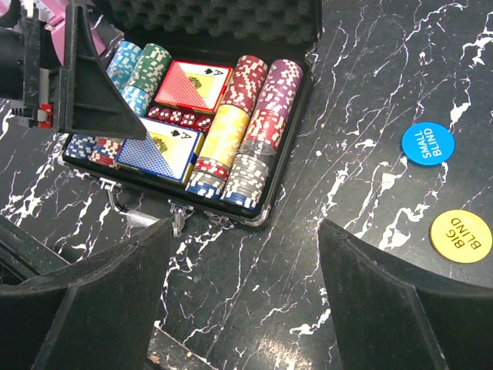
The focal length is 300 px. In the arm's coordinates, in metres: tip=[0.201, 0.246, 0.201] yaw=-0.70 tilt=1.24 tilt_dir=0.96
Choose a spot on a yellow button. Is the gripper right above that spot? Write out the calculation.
Yellow button: pixel (459, 234)
Spot straight below the gripper: (291, 267)
Error right in the image: about 0.162 m
Error up in the image: about 0.024 m
Image right, in the arm's axes = (cos(yaw), sin(yaw)) = (cos(-0.70), sin(-0.70)) = (0.765, -0.644)
Image up, in the arm's axes = (-sin(yaw), cos(yaw)) = (0.644, 0.765)
Move = error right * image right + error up * image up = 0.162 * (0.765, -0.644) + 0.024 * (0.644, 0.765) = (0.139, -0.086) m
New position = tip + move = (0.201, 0.246) + (0.139, -0.086) = (0.340, 0.160) m
Distance to move = sqrt(0.139^2 + (-0.086)^2) = 0.163 m
Lined up (within 0.02 m)? 0.163 >= 0.02, so no
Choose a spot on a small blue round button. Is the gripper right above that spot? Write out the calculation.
Small blue round button: pixel (428, 144)
Spot straight below the gripper: (291, 267)
Error right in the image: about 0.152 m
Error up in the image: about 0.120 m
Image right, in the arm's axes = (cos(yaw), sin(yaw)) = (cos(-0.70), sin(-0.70)) = (0.765, -0.644)
Image up, in the arm's axes = (-sin(yaw), cos(yaw)) = (0.644, 0.765)
Move = error right * image right + error up * image up = 0.152 * (0.765, -0.644) + 0.120 * (0.644, 0.765) = (0.194, -0.006) m
New position = tip + move = (0.201, 0.246) + (0.194, -0.006) = (0.395, 0.240) m
Distance to move = sqrt(0.194^2 + (-0.006)^2) = 0.194 m
Lined up (within 0.02 m)? 0.194 >= 0.02, so no
